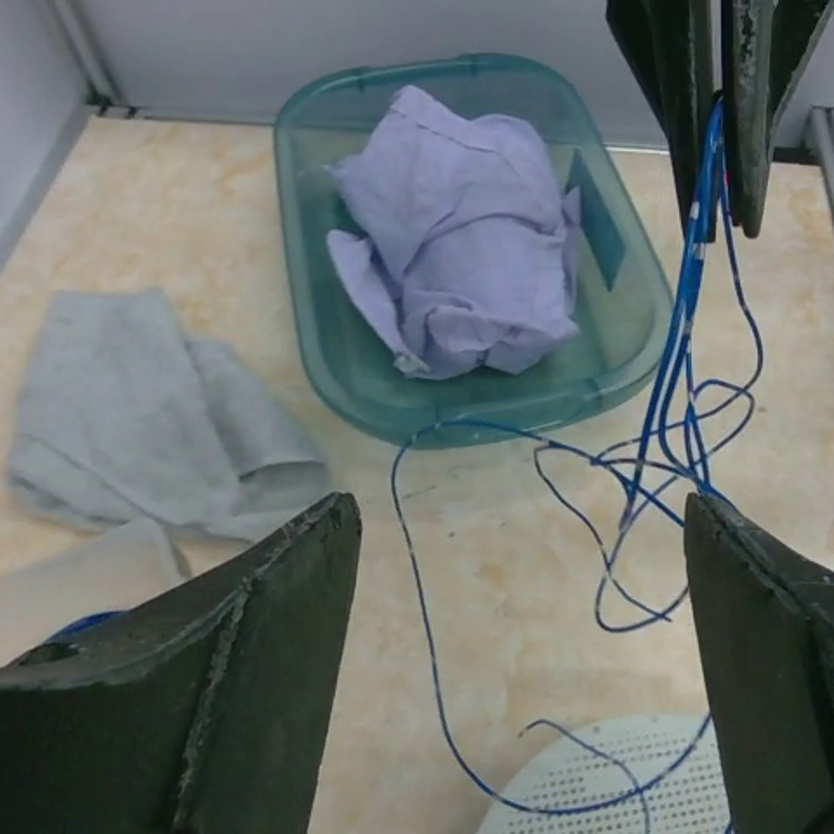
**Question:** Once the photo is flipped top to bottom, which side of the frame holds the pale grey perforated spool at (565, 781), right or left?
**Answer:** right

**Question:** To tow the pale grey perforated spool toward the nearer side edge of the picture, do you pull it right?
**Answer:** yes

